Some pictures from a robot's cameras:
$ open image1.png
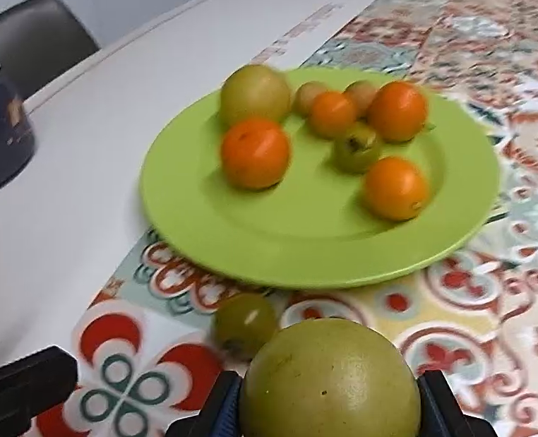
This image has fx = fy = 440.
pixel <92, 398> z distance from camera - 17.5 cm
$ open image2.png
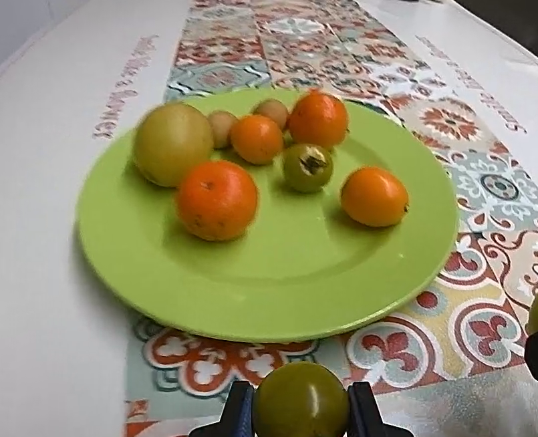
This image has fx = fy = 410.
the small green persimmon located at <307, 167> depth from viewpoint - 22.8 cm
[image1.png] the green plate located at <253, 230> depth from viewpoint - 22.6 cm
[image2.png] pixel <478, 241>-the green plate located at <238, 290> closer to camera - the green plate located at <238, 290>
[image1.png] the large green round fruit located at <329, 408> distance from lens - 8.7 cm
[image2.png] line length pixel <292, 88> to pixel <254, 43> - 13.8 cm
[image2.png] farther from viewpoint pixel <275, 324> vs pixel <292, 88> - pixel <292, 88>
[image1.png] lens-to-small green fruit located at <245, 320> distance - 17.2 cm
